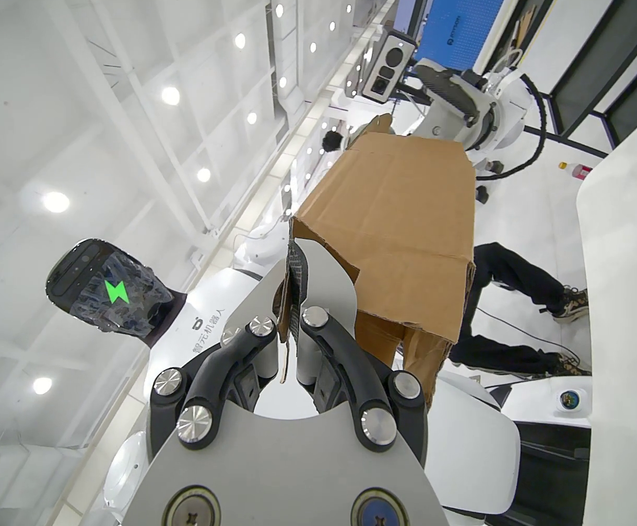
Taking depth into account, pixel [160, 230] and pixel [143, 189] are 2 feet apart.
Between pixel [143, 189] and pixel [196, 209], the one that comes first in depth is pixel [143, 189].
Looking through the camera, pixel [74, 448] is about 10 feet away.
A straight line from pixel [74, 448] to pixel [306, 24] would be 24 feet long.
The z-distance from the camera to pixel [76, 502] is 9 feet.
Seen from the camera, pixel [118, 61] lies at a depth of 7 feet.
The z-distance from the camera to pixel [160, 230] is 11 feet.
